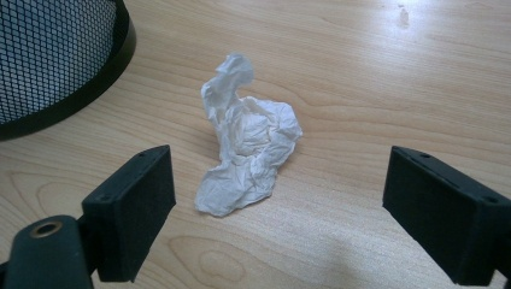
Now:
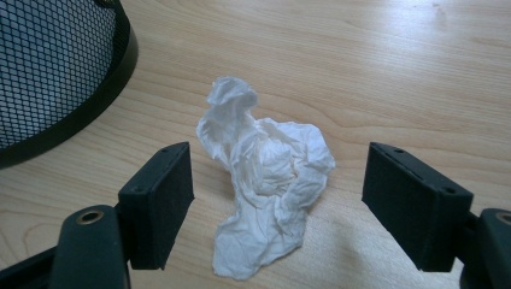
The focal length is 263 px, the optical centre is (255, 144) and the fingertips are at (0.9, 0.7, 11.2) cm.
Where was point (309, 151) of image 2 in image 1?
[281, 121]
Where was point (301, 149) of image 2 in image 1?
[275, 120]
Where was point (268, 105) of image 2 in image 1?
[250, 87]
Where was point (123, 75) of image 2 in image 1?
[122, 61]
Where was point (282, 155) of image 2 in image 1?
[260, 123]
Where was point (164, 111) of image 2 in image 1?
[159, 91]
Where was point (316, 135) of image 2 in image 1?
[288, 110]
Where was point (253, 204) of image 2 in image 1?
[233, 161]
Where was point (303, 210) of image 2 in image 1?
[273, 168]
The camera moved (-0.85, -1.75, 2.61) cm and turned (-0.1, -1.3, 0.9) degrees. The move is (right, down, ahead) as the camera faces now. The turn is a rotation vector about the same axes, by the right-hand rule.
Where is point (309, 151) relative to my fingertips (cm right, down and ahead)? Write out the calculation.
Same point in image 1: (281, 121)
Lens distortion: small
Corrected for the turn = (281, 121) rotated by (0.1, 1.3, -0.9) degrees = (287, 120)
Disparity in y = 120 − 151 = -31 px
Pixels from centre = 120 − 144 = -24 px
Depth = (focal length × move down − pixels from centre × move ahead) / disparity = (263 × (-1.75) − (-24) × 2.61) / (-31) = (-460.25 − (-62.64)) / (-31) = -397.61 / (-31) = 12.8 cm
Right of the camera = (x − centre x) × depth / focal length = (309 − 255) × 12.8 / 263 = 2.6 cm
Down from the camera = (y − centre y) × depth / focal length = (151 − 144) × 12.8 / 263 = 0.3 cm
From the fingertips = (right, down, depth) − fingertips = (2.6, 0.3, 12.8) − (0.9, 0.7, 11.2) = (1.7, -0.4, 1.6) cm
Between the fingers? no
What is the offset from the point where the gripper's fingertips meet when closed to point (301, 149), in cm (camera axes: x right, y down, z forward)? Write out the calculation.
Same point in image 1: (275, 120)
Lens distortion: small
Corrected for the turn = (275, 120) rotated by (0.1, 1.3, -0.9) degrees = (281, 119)
Disparity in y = 119 − 149 = -30 px
Pixels from centre = 119 − 144 = -25 px
Depth = (focal length × move down − pixels from centre × move ahead) / disparity = (263 × (-1.75) − (-25) × 2.61) / (-30) = (-460.25 − (-65.25)) / (-30) = -395 / (-30) = 13.2 cm
Right of the camera = (x − centre x) × depth / focal length = (301 − 255) × 13.2 / 263 = 2.3 cm
Down from the camera = (y − centre y) × depth / focal length = (149 − 144) × 13.2 / 263 = 0.3 cm
From the fingertips = (right, down, depth) − fingertips = (2.3, 0.3, 13.2) − (0.9, 0.7, 11.2) = (1.4, -0.4, 2.0) cm
Between the fingers? no
